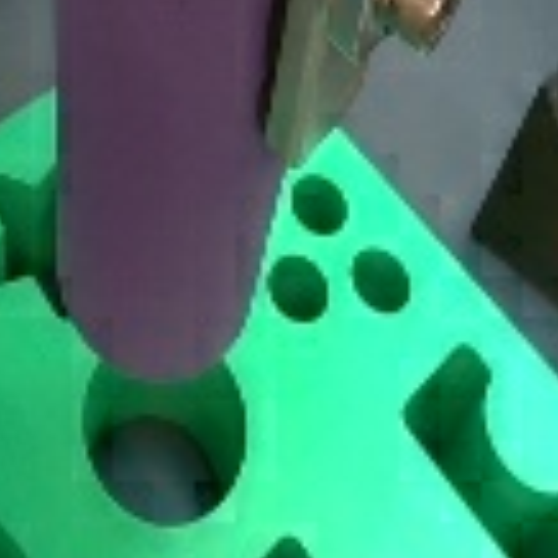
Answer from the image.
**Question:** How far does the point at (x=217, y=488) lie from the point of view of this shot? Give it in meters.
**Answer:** 0.305 meters

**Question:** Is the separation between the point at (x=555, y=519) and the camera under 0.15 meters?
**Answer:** no

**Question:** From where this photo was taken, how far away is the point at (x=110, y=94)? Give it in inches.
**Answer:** 5.1 inches

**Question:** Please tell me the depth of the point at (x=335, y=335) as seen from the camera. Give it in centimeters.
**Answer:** 29.1 centimeters

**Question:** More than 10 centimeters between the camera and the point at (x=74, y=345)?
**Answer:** yes

